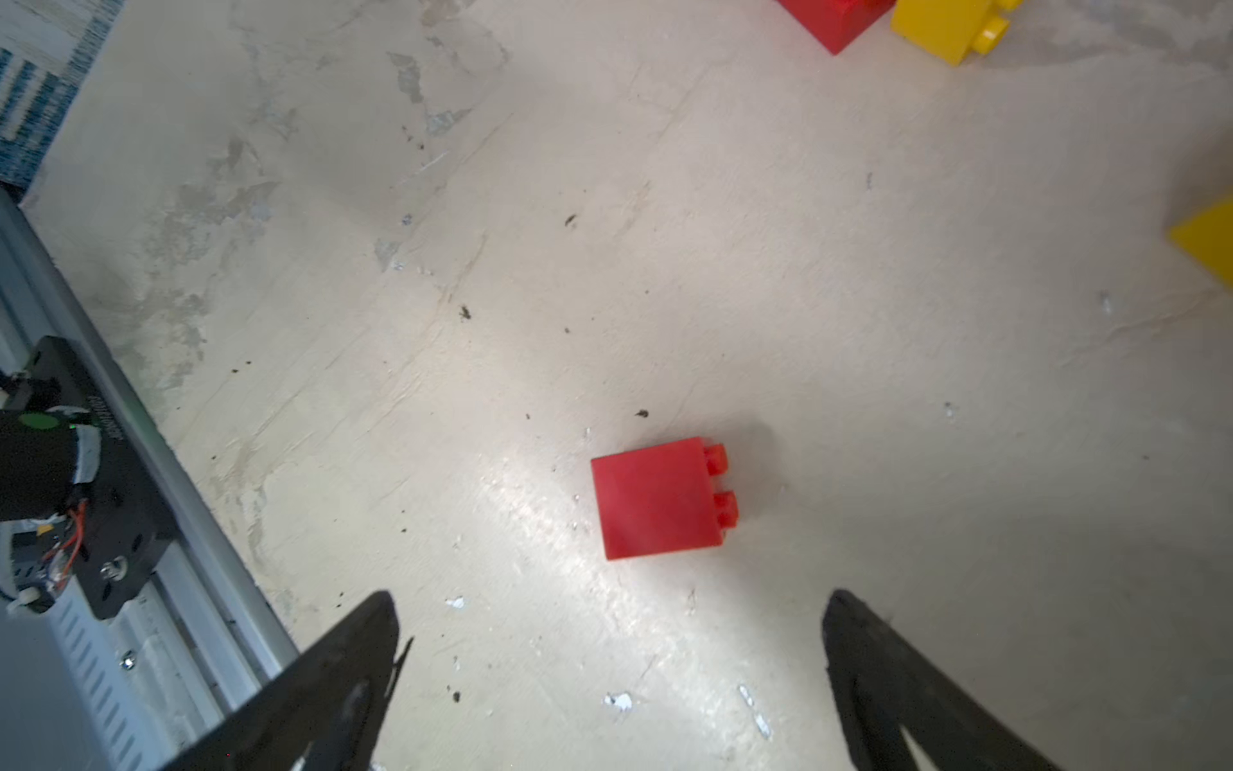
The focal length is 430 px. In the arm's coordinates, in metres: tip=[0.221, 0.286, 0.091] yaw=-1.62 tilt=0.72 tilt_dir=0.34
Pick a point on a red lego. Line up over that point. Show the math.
Red lego: at (665, 509)
Going straight down, the gripper lands at: (668, 558)
Error right in the image ≈ 0.005 m
Error up in the image ≈ 0.019 m
Image right, in the arm's axes = (cos(yaw), sin(yaw)) = (cos(-1.62), sin(-1.62)) = (-0.049, -0.999)
Image up, in the arm's axes = (-sin(yaw), cos(yaw)) = (0.999, -0.049)
Move = error right × image right + error up × image up = 0.005 × (-0.049, -0.999) + 0.019 × (0.999, -0.049) = (0.019, -0.006) m
New position = tip + move = (0.221, 0.286) + (0.019, -0.006) = (0.240, 0.280) m
Length of the move = √(0.019² + (-0.006)²) = 0.01992 m
Lined up before the move (within 0.02 m)? 0.01992 < 0.02, so yes
